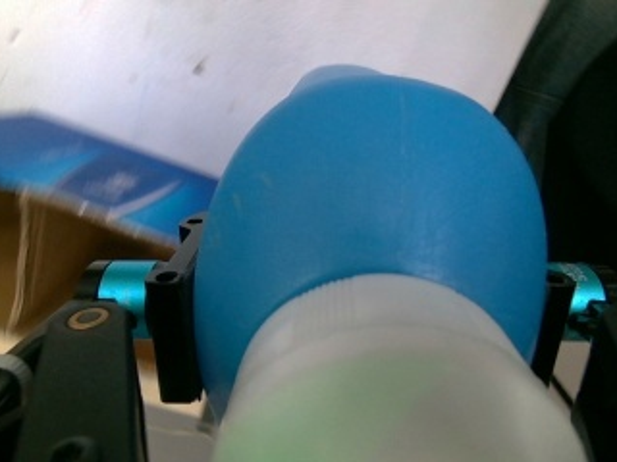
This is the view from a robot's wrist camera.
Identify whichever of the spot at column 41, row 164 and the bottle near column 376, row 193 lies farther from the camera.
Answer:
spot at column 41, row 164
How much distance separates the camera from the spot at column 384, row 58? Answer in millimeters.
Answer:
359
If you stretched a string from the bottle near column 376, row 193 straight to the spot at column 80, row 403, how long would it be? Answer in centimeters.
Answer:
6.0
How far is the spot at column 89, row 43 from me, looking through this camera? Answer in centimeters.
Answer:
34.6
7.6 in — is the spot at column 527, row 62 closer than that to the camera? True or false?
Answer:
False.
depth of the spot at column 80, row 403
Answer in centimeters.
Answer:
6.2
